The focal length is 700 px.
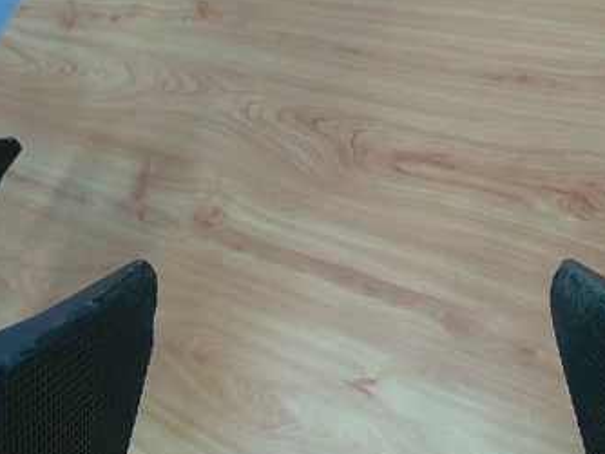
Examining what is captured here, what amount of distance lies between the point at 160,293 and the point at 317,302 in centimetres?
14.4

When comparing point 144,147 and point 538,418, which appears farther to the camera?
point 144,147

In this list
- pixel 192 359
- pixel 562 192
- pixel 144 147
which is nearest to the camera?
pixel 562 192

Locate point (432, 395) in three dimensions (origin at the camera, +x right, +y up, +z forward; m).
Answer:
(0.082, -0.105, 0.441)

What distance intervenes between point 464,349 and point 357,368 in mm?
74

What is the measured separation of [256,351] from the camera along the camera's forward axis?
51.5cm

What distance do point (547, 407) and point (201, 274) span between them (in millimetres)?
281

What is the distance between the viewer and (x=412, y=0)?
55.4 centimetres

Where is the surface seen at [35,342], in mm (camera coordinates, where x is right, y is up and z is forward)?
(-38, -16, 104)

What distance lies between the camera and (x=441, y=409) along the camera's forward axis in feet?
1.429

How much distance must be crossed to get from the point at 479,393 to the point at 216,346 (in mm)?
202

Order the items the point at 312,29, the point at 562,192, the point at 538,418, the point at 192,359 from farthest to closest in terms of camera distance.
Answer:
the point at 312,29 → the point at 192,359 → the point at 562,192 → the point at 538,418

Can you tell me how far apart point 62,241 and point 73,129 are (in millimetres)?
120

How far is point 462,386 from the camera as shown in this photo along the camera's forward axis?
0.434 meters

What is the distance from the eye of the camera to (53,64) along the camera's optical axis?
75.3cm

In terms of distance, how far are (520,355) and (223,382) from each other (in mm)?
215

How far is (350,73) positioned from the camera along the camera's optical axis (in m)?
0.559

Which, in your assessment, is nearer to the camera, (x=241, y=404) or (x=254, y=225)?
(x=241, y=404)

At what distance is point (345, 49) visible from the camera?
57.0 cm

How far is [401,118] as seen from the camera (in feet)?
1.709

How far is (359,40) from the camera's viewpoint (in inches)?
22.29

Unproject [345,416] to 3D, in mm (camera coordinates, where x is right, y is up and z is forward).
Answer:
(29, -124, 465)
